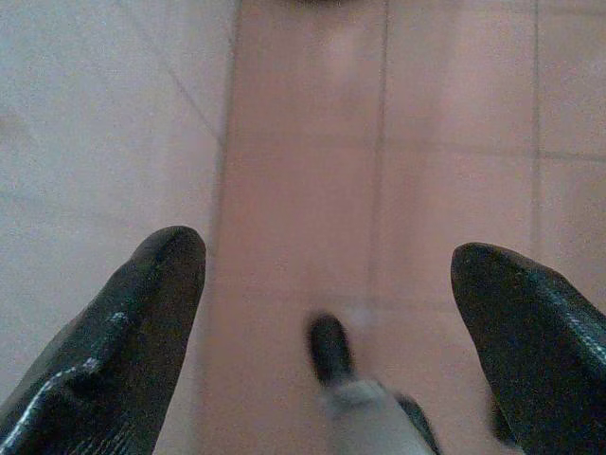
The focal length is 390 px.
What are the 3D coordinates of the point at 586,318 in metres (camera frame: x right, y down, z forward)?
(0.046, 0.015, 0.063)

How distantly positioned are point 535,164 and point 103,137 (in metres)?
0.680

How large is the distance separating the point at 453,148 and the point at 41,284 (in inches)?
25.34

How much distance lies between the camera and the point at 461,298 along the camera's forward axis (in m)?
0.098

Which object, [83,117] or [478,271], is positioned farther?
[83,117]

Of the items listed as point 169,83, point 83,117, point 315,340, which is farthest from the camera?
point 315,340

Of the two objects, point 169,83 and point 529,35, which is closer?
point 169,83

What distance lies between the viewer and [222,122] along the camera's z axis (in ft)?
2.210

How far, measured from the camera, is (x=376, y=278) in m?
0.666

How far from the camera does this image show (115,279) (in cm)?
6.9

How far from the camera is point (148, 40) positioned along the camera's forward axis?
354 millimetres

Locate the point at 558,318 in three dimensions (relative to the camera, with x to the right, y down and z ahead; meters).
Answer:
(0.042, 0.015, 0.064)

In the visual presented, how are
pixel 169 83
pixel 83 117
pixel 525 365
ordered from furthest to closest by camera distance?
pixel 169 83
pixel 83 117
pixel 525 365

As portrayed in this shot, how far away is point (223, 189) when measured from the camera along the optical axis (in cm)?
69.3

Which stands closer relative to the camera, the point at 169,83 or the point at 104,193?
the point at 104,193

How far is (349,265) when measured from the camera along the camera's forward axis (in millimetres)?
671

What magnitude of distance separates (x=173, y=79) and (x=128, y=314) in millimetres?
417

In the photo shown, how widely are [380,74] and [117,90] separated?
522mm

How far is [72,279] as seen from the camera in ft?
0.869

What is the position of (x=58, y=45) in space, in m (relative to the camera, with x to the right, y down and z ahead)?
(-0.152, -0.111, 0.237)

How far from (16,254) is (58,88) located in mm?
104

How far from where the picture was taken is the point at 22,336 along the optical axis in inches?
8.73

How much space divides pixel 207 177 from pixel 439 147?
0.405 metres
